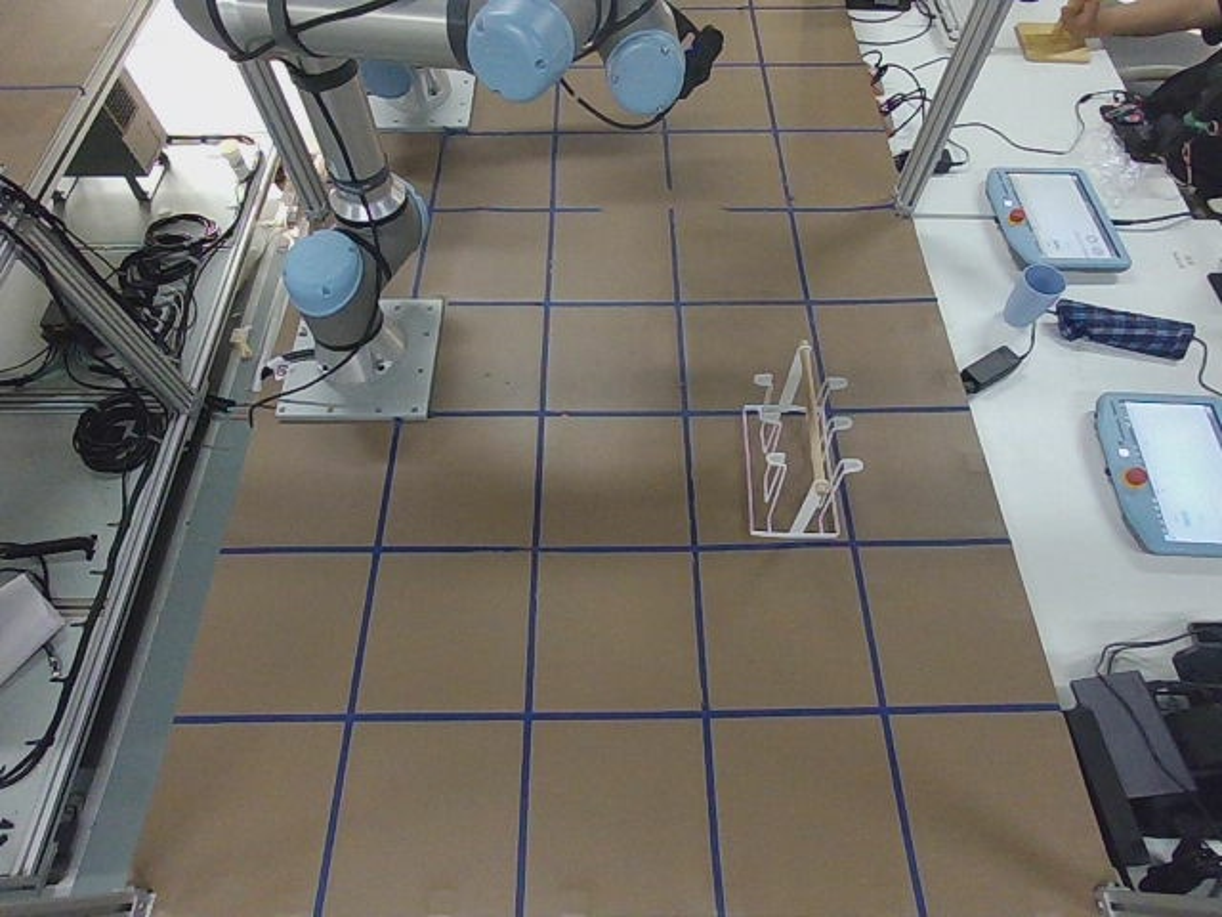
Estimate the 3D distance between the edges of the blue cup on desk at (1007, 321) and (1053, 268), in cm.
12.3
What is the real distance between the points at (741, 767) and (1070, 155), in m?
1.553
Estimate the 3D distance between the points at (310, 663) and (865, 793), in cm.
76.0
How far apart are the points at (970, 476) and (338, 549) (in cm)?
98.7
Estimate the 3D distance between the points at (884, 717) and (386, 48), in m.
0.964
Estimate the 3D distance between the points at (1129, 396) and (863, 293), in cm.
48.8
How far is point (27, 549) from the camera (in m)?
1.756
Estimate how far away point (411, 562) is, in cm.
105.4
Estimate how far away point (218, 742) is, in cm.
93.0
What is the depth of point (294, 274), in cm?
102.4
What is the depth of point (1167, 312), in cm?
137.2
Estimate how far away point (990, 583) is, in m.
1.029
